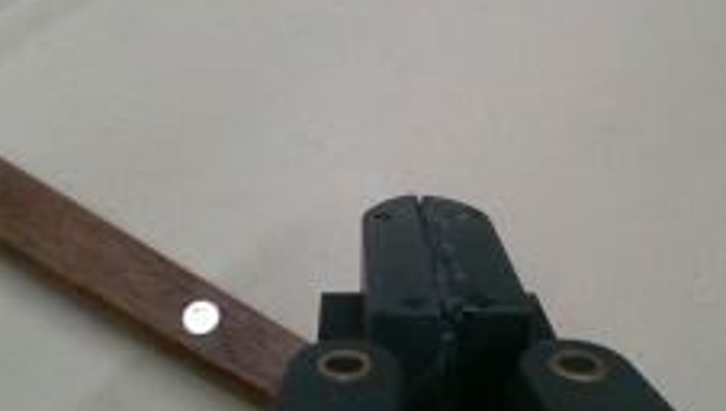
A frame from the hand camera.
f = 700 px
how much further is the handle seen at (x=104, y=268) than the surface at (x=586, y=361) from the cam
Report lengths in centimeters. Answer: 4.9
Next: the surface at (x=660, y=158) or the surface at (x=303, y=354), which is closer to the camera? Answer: surface at (x=303, y=354)
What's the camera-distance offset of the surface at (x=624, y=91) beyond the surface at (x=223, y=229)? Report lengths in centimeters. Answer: 3.1
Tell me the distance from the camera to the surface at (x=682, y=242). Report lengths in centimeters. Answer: 14.9
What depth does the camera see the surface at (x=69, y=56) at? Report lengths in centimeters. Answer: 15.5
